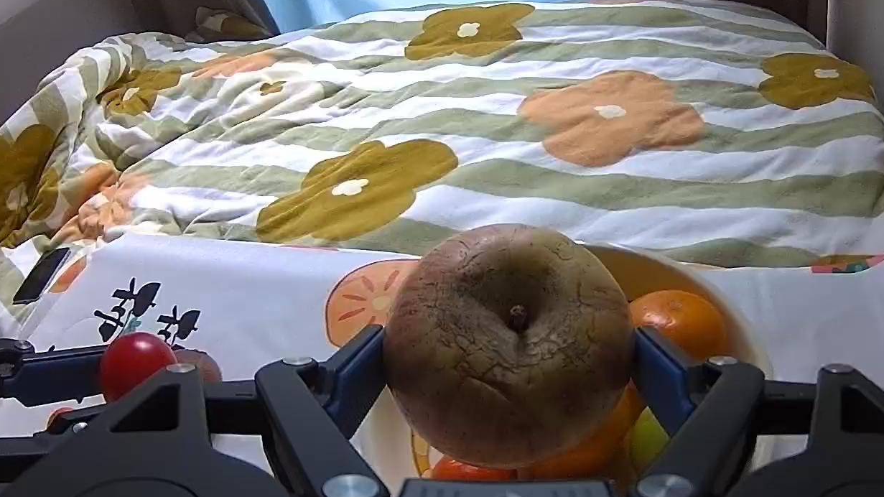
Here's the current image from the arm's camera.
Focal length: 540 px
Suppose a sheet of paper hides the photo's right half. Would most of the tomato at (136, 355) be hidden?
No.
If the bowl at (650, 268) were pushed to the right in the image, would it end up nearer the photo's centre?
No.
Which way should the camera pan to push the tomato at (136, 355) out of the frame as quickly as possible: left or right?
Right.
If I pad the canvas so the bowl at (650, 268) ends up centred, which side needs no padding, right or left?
Left.
